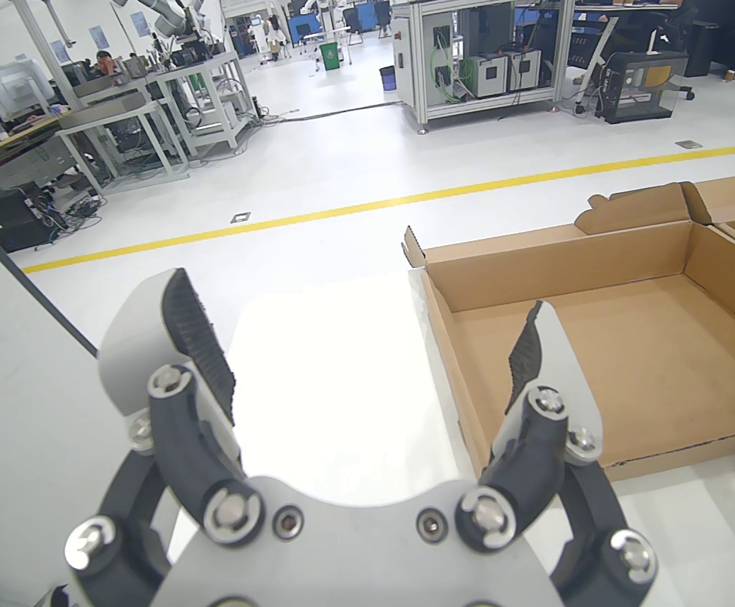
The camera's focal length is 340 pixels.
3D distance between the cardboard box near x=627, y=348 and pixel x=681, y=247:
0.5 ft.
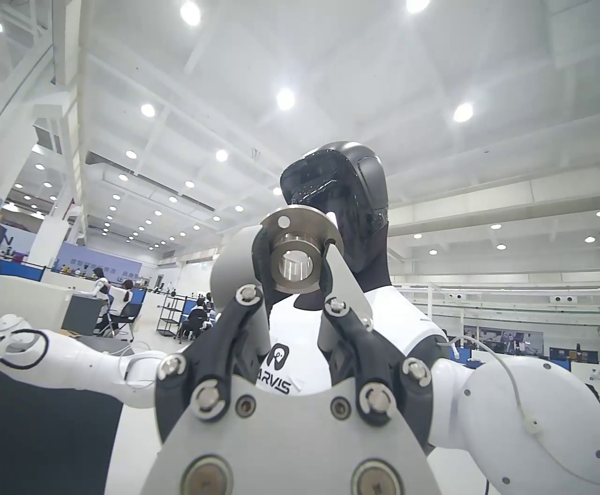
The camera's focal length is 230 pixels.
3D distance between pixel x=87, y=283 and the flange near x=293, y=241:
17.8 ft.
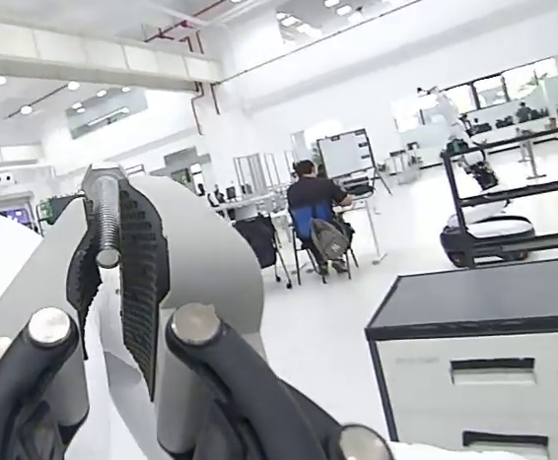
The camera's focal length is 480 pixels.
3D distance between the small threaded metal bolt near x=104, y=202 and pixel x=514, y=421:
2.9 ft.
